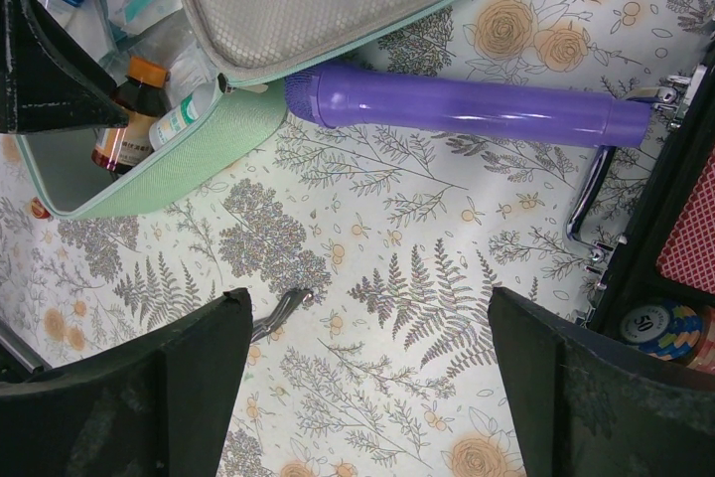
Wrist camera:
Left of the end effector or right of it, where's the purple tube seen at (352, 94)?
left
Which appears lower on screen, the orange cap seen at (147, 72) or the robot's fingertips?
the robot's fingertips
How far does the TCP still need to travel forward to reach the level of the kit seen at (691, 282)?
approx. 5.6 centimeters
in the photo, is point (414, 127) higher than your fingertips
yes
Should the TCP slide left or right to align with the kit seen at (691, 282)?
right
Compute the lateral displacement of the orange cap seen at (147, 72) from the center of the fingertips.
19.6 centimeters left
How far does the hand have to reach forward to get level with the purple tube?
approx. 17.9 centimeters
